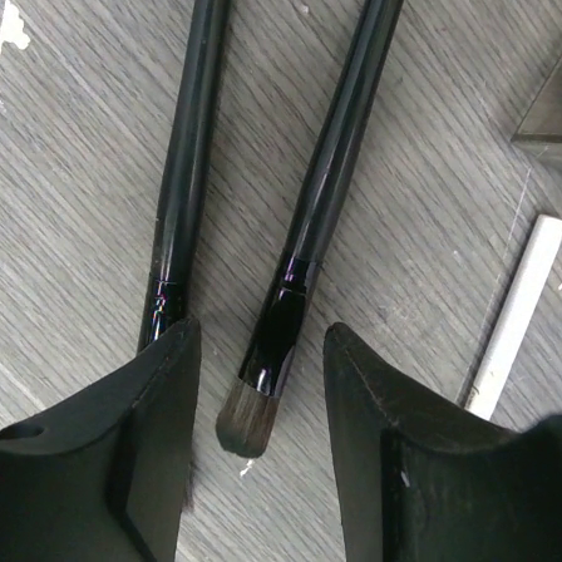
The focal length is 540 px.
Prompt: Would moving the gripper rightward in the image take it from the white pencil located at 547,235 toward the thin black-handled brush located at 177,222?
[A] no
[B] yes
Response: [A]

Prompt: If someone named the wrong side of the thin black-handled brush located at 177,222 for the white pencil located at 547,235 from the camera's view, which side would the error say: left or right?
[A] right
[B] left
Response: [B]

